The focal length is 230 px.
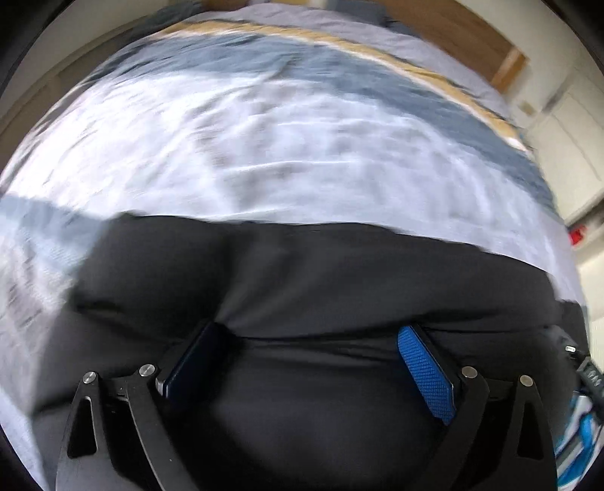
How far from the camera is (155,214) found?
0.173 m

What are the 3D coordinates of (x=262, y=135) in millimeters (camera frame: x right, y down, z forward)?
(-49, -139, 235)

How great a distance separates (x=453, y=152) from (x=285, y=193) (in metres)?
0.346

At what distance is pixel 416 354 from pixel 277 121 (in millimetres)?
281

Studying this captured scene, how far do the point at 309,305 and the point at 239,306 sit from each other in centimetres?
3.9

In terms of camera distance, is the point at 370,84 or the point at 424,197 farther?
the point at 370,84

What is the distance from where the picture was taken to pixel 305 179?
221mm

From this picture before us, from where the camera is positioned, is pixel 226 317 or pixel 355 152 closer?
pixel 226 317

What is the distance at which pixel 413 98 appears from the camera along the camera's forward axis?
405mm

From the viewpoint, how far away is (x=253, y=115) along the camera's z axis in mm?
249

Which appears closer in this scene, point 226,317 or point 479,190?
point 226,317

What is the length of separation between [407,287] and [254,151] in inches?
7.85

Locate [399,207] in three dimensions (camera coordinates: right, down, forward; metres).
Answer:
(0.102, -0.054, 0.236)

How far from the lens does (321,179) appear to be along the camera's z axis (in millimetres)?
225

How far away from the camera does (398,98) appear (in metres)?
0.374

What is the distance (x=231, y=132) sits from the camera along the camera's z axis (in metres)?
0.229

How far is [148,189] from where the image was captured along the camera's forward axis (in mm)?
181

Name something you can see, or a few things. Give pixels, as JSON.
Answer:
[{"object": "black padded jacket", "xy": [321, 272]}]
